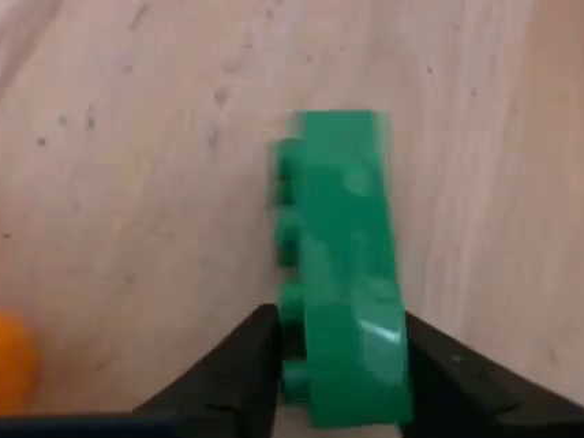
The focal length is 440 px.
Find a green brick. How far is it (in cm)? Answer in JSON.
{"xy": [343, 259], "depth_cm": 8.2}
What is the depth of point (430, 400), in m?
0.076
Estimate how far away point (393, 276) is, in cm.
8.1
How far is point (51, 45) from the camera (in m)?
0.125
